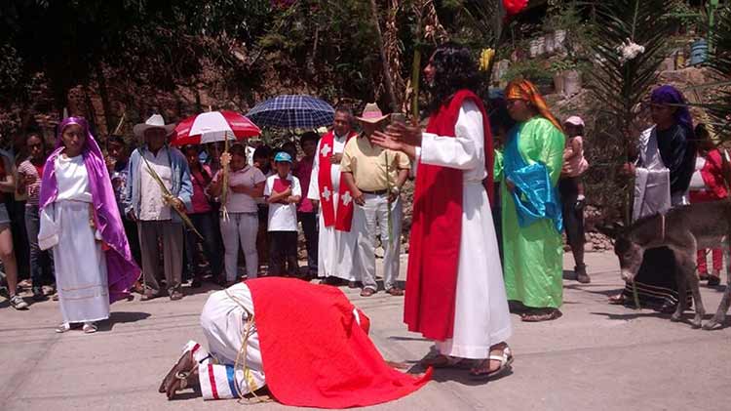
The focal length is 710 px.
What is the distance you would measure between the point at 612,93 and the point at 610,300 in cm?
197

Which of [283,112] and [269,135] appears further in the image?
[269,135]

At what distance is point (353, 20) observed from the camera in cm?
1362

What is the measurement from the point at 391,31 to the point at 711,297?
24.5 ft

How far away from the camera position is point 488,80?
19.4 ft

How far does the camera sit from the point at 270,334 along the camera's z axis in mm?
4035

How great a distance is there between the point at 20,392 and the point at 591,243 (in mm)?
7927

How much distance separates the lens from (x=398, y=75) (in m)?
12.9

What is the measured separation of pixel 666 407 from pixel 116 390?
329 cm

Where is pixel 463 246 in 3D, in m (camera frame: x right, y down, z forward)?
(0.60, 0.25, 4.34)

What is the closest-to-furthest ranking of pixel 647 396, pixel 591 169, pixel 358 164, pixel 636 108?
1. pixel 647 396
2. pixel 358 164
3. pixel 636 108
4. pixel 591 169

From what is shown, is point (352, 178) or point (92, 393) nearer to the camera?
point (92, 393)

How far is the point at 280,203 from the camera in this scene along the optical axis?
830 cm

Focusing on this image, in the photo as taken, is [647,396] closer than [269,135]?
Yes

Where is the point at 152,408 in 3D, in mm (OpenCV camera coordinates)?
(-1229, 1170, 4102)

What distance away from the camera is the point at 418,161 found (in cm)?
434

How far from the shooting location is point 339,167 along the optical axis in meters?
7.92

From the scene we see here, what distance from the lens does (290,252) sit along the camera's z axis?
854 cm

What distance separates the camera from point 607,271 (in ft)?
28.0

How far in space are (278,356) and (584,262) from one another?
585cm

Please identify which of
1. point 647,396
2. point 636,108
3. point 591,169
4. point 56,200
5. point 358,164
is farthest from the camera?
point 591,169

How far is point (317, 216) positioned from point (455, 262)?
15.5 feet

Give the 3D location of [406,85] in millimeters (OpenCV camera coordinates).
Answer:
(757, -2191, 12984)
